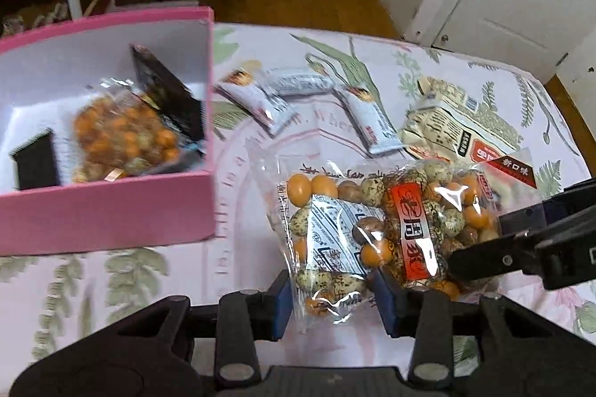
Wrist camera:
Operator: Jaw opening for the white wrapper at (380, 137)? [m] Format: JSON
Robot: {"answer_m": 0.037}
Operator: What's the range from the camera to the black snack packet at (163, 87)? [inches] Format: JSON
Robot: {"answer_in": 11.0}
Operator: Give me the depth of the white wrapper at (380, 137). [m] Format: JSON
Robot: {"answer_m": 0.361}
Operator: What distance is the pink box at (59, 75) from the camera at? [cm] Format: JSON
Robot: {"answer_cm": 26.4}
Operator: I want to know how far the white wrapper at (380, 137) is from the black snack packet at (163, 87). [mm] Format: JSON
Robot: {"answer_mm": 235}
